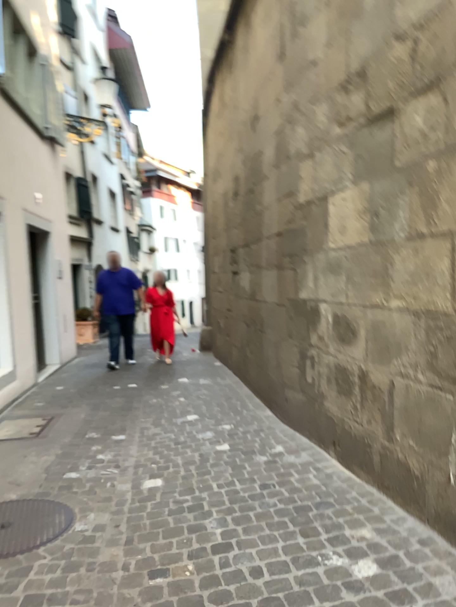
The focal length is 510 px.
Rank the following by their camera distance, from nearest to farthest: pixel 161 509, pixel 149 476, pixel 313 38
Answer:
pixel 161 509
pixel 149 476
pixel 313 38

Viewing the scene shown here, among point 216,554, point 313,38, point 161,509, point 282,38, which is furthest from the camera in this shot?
point 282,38

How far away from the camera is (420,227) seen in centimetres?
244

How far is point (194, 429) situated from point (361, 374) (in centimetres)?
177

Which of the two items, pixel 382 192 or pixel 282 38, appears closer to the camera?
pixel 382 192

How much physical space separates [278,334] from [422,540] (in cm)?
226

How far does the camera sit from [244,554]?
2.29 metres

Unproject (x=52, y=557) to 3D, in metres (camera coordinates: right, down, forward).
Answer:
(-0.81, 1.21, 2.38)

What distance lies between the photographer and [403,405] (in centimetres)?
258

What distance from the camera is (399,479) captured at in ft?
8.63

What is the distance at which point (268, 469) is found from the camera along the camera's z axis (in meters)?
3.24

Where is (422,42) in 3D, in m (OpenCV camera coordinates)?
(0.90, -1.17, 2.36)

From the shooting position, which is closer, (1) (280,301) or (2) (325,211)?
(2) (325,211)

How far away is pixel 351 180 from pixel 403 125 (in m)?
0.60

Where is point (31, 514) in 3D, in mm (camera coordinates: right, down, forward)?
(-1079, 1199, 2818)

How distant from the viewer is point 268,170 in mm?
4496

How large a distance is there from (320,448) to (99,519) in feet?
5.16

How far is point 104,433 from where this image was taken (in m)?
4.24

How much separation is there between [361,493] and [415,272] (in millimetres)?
1250

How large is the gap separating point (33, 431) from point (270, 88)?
3543 millimetres

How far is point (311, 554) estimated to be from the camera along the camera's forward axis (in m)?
2.24

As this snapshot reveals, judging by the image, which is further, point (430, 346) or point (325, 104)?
point (325, 104)

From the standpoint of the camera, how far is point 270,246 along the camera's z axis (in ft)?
14.6
